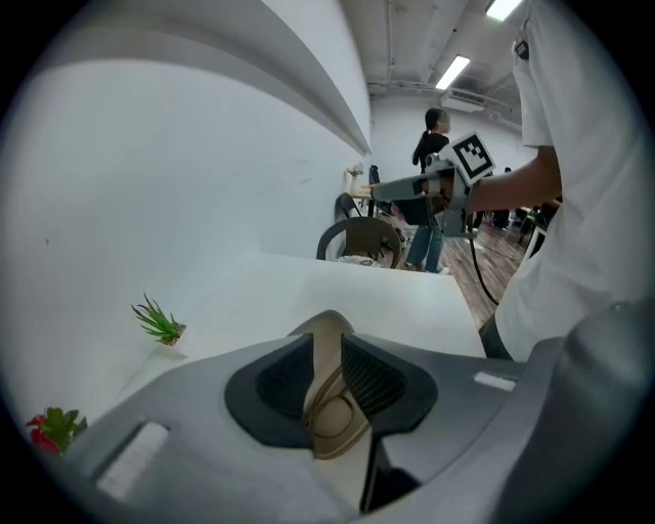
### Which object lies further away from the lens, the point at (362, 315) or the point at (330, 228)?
The point at (330, 228).

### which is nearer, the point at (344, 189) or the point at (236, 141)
The point at (236, 141).

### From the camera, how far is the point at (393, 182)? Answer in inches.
Approx. 8 inches.

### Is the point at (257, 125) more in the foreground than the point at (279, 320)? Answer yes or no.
No.

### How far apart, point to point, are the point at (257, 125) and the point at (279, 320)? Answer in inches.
Approx. 24 inches.

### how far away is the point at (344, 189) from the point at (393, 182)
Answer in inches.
Approx. 62 inches.

